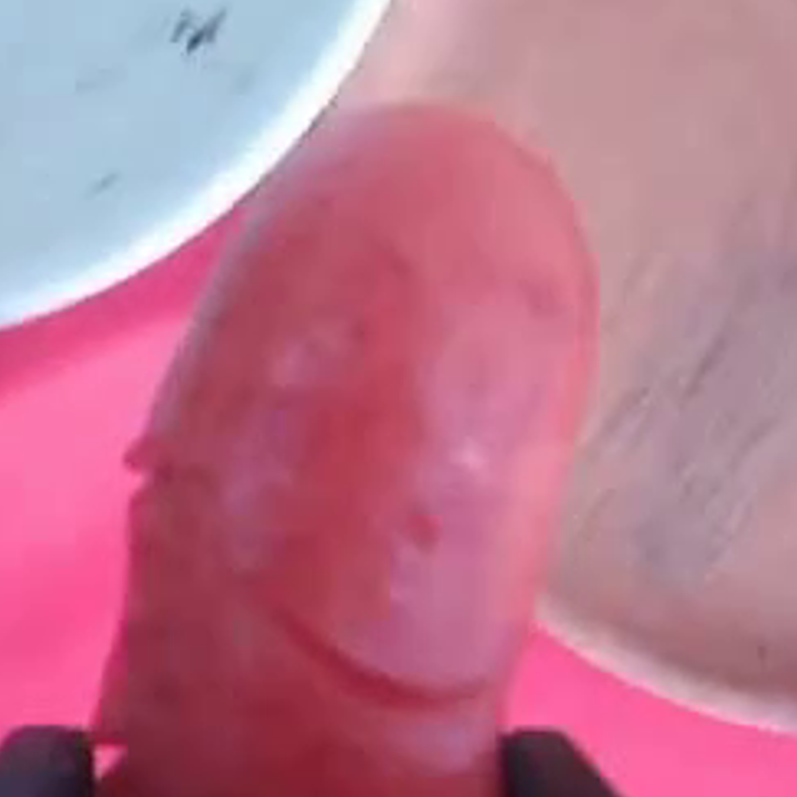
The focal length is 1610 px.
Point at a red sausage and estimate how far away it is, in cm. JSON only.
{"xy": [355, 454], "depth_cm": 9.7}
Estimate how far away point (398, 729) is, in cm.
9.8
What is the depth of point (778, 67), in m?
0.229
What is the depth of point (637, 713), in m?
0.229
